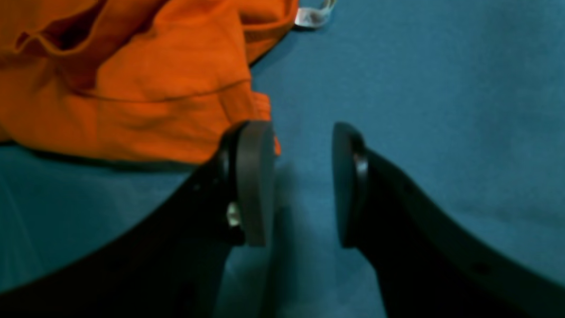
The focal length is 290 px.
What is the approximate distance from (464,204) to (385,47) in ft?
0.29

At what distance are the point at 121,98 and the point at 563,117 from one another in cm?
21.1

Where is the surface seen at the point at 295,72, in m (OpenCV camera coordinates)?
(0.008, -0.049, 0.166)

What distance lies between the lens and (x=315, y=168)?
16.0 centimetres

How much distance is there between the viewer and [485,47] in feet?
0.44

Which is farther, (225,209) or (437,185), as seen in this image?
(437,185)

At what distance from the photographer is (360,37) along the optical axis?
15.4 cm

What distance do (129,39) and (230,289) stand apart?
152mm

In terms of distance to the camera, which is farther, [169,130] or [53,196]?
[53,196]

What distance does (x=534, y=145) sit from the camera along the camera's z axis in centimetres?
12.6

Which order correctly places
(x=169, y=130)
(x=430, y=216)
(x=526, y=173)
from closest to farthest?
(x=430, y=216) < (x=526, y=173) < (x=169, y=130)

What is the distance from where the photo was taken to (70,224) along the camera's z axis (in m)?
0.21

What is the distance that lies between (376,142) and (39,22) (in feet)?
0.92

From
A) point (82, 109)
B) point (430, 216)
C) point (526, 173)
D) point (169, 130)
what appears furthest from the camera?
point (82, 109)

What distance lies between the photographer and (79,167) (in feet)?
0.70

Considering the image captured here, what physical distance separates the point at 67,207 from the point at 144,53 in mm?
138

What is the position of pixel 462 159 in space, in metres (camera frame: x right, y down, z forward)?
(0.088, 0.000, 0.136)

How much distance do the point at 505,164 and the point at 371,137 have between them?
0.207ft

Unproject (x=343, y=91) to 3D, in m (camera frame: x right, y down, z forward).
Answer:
(0.033, -0.037, 0.157)

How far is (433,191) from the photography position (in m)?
0.14

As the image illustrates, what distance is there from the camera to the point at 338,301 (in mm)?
154

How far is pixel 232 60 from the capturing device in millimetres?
143
